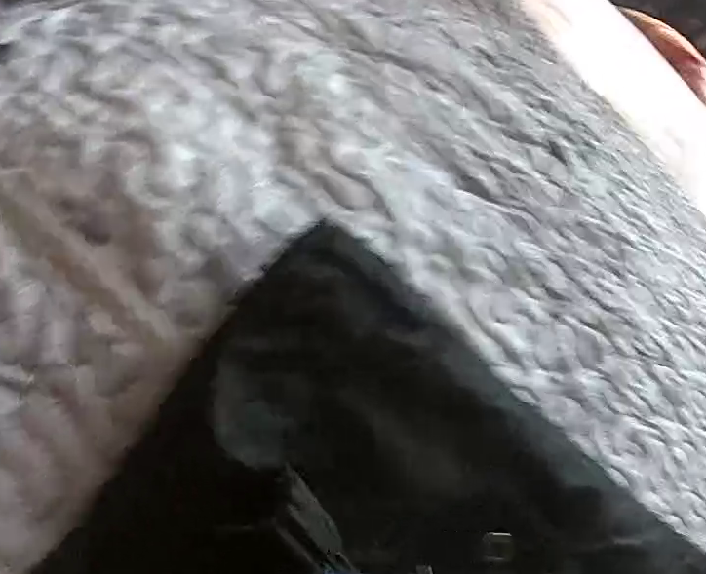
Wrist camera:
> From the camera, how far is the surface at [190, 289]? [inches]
8.5
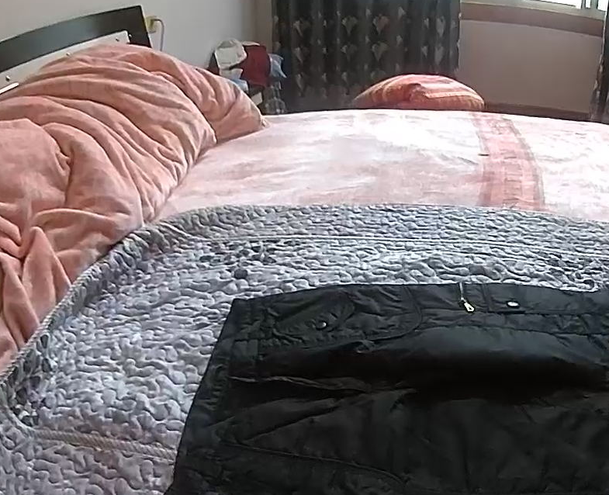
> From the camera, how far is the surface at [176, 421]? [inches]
21.3
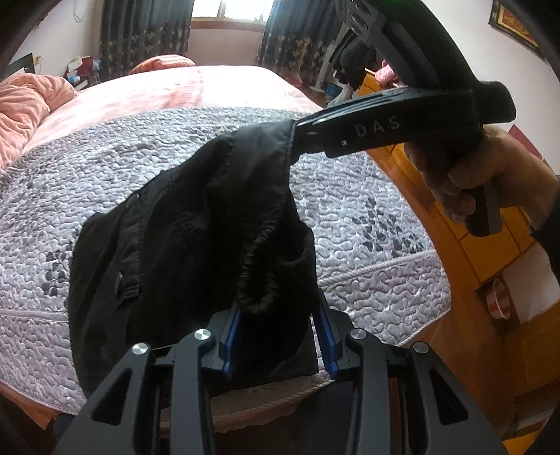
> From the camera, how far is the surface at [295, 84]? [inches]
99.3
